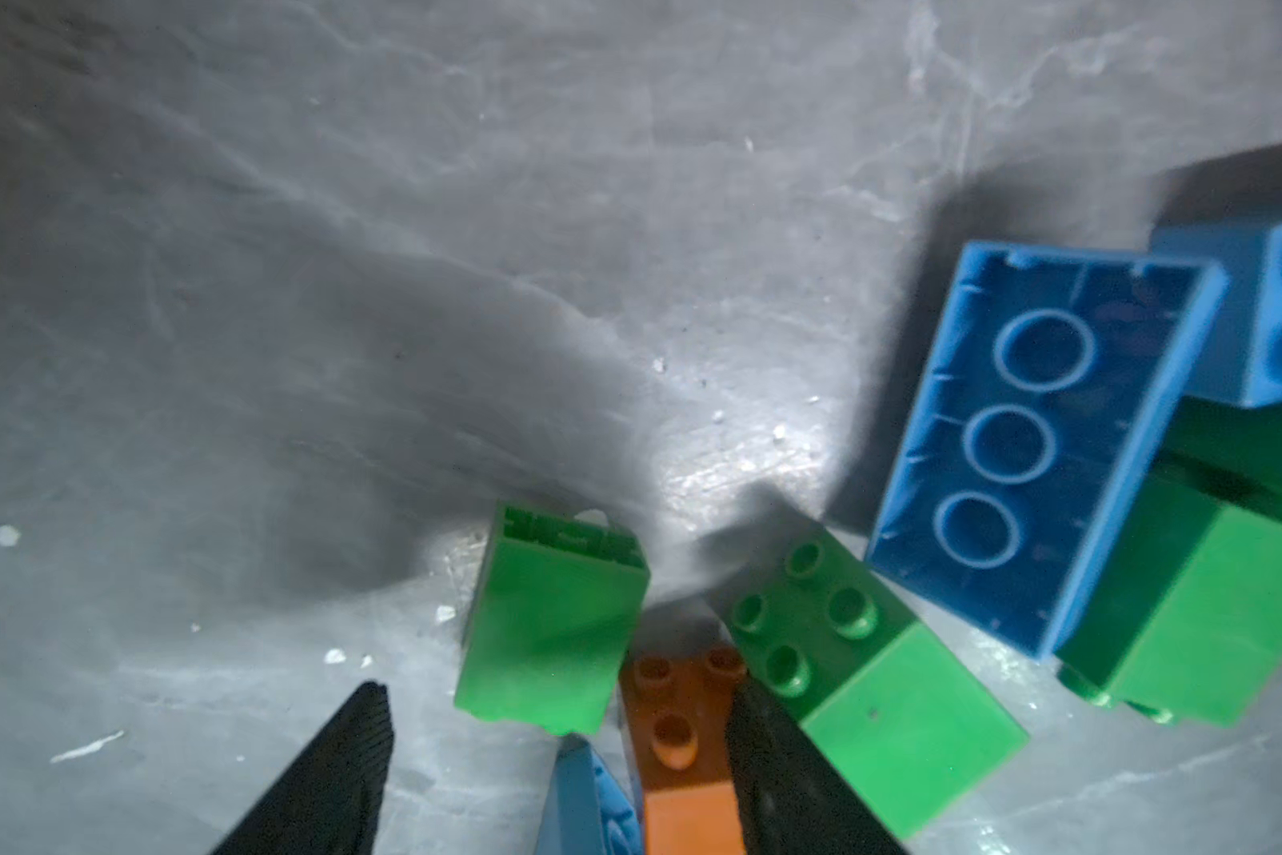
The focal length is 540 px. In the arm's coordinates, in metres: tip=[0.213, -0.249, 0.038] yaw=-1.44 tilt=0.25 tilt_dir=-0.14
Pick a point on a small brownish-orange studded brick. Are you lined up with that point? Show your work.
Small brownish-orange studded brick: pixel (676, 741)
Spot straight below the gripper: (558, 664)
Gap right in the image ≈ 0.023 m
Gap up in the image ≈ -0.012 m
Image right, in the arm's axes = (cos(yaw), sin(yaw)) = (cos(-1.44), sin(-1.44)) = (0.130, -0.991)
Image up, in the arm's axes = (-sin(yaw), cos(yaw)) = (0.991, 0.130)
Move = gap right × image right + gap up × image up = 0.023 × (0.130, -0.991) + (-0.012) × (0.991, 0.130) = (-0.009, -0.024) m
Goal = tip + move = (0.213, -0.249) + (-0.009, -0.024) = (0.204, -0.273) m
Length of the move = √((-0.009)² + (-0.024)²) = 0.026 m
Lined up (within 0.02 m)? 0.026 ≥ 0.02, so no
